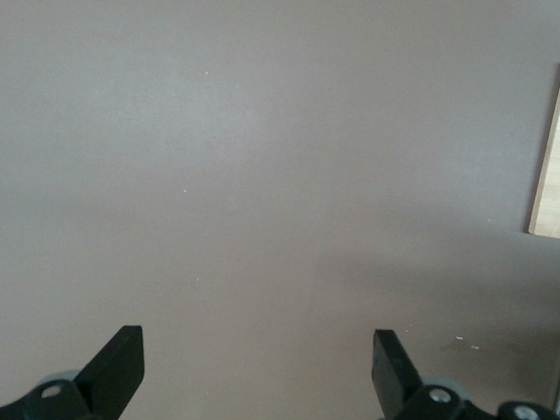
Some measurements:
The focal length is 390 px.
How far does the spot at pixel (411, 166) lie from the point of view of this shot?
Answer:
56.3 cm.
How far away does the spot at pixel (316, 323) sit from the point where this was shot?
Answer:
60.4 cm.
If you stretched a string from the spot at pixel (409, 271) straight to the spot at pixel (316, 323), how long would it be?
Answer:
16.2 cm.
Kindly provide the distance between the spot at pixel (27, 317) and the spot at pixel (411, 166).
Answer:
65.3 cm.
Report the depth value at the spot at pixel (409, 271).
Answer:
58.2 cm.
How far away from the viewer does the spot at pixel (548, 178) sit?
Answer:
54.0 cm.
